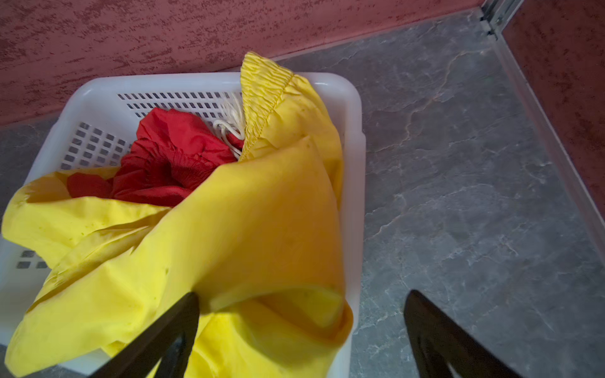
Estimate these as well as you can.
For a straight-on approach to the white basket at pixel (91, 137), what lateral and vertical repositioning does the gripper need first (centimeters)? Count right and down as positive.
[-26.5, -1.5]
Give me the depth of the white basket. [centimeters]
27.4
